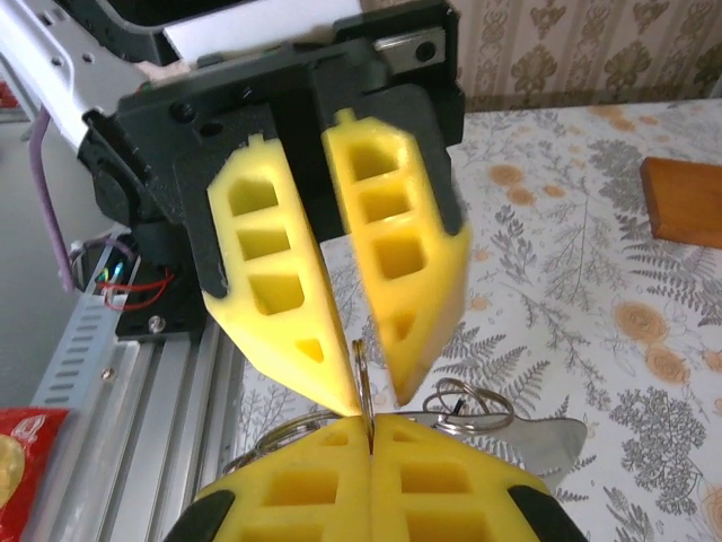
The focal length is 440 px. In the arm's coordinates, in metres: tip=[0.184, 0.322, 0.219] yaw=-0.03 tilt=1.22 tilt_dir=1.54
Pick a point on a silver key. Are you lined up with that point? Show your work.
Silver key: at (546, 435)
Spot straight below the gripper: below the picture
Error right in the picture: about 0.118 m
Error up in the picture: about 0.085 m
Picture right, in the arm's axes = (cos(yaw), sin(yaw)) = (cos(-0.03), sin(-0.03)) = (1.000, -0.030)
Picture up, in the arm's axes = (-sin(yaw), cos(yaw)) = (0.030, 1.000)
Move = error right * picture right + error up * picture up = 0.118 * (1.000, -0.030) + 0.085 * (0.030, 1.000) = (0.121, 0.081) m
Goal = tip + move = (0.184, 0.322) + (0.121, 0.081) = (0.305, 0.403) m
Distance to move = sqrt(0.121^2 + 0.081^2) = 0.146 m
Lined up (within 0.02 m)? 0.146 >= 0.02, so no
